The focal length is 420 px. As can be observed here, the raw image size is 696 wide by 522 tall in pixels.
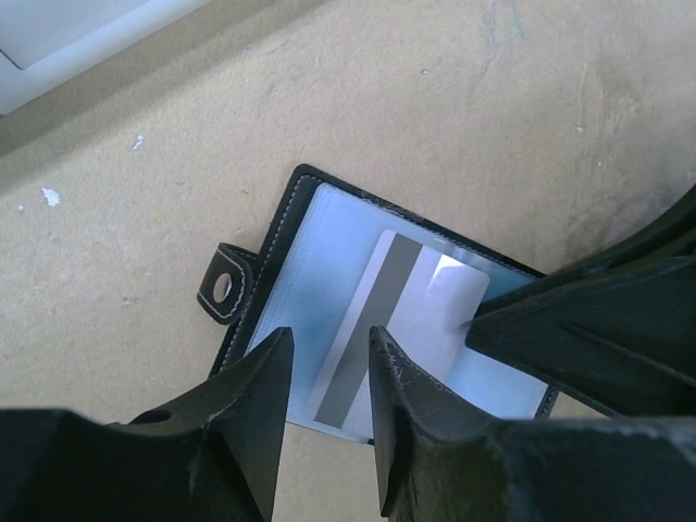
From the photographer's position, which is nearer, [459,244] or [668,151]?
[459,244]

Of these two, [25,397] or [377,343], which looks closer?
[377,343]

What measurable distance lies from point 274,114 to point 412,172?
6.2 centimetres

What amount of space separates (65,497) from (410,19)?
188 millimetres

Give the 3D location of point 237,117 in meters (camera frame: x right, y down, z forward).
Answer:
(-0.045, -0.057, 0.163)

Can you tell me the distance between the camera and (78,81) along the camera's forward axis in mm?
150

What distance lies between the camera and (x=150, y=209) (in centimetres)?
16.2

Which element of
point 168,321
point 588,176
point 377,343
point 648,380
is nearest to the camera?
point 377,343

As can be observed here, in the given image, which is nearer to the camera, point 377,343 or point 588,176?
point 377,343

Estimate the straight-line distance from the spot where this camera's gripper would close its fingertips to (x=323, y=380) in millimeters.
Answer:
37

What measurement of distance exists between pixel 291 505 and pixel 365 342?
0.287 ft

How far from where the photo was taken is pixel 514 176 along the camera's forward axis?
0.192 metres

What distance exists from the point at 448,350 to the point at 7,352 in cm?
17.6

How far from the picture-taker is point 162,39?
0.153 metres

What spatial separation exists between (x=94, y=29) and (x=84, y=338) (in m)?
0.110

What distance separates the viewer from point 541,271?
0.665 ft

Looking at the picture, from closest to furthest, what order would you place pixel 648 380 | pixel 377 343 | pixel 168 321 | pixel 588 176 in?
pixel 377 343 < pixel 648 380 < pixel 168 321 < pixel 588 176

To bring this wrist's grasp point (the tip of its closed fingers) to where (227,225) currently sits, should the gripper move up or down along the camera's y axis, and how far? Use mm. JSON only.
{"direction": "up", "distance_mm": 40}

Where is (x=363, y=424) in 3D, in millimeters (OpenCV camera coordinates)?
(5, 70, 185)

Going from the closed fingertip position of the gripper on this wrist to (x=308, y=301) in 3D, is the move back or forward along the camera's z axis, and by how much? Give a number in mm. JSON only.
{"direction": "forward", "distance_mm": 23}

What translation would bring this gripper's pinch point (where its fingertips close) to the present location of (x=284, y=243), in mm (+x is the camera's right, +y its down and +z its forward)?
(-19, -33, 21)

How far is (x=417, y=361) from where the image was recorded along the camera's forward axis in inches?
7.26

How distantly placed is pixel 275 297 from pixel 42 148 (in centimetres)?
9.9

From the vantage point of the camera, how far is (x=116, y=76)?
0.152 m

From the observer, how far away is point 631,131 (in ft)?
0.660

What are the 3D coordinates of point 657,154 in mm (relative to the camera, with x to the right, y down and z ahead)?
(150, -54, 207)

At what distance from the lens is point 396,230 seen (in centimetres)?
17.3
